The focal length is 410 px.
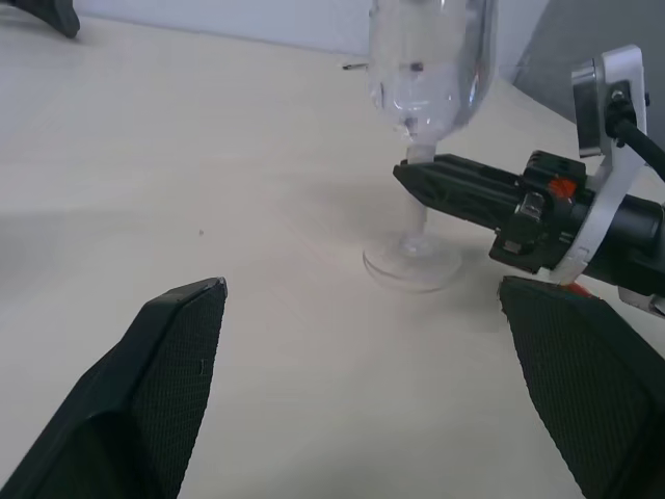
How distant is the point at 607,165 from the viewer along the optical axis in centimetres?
19.4

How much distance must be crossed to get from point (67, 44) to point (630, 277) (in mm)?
538

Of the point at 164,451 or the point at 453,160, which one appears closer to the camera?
the point at 164,451

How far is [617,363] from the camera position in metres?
0.06

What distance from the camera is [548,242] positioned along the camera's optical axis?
21.3 centimetres

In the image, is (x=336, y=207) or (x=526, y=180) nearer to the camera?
(x=526, y=180)

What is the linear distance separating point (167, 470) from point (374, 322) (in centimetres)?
18.7

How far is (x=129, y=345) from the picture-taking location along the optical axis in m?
0.07

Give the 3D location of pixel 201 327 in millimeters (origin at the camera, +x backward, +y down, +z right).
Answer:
(-84, 16, -27)

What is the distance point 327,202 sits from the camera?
0.33 m

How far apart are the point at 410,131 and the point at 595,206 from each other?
0.10 m

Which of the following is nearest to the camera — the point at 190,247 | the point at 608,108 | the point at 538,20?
the point at 608,108

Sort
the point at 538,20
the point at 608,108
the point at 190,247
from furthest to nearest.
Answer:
the point at 538,20
the point at 190,247
the point at 608,108

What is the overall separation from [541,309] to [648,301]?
0.17m

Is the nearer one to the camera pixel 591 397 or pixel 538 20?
pixel 591 397

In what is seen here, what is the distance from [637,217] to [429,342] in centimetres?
12.6

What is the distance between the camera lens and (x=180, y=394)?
0.238 feet

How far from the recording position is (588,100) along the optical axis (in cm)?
18.8

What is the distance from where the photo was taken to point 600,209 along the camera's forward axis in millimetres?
198

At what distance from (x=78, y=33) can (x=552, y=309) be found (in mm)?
558

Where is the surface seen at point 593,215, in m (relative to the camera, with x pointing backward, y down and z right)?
(-0.200, -0.018, 0.129)

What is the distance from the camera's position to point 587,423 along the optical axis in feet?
0.23

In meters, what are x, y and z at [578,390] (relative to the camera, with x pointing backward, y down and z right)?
(-0.073, 0.025, 0.045)
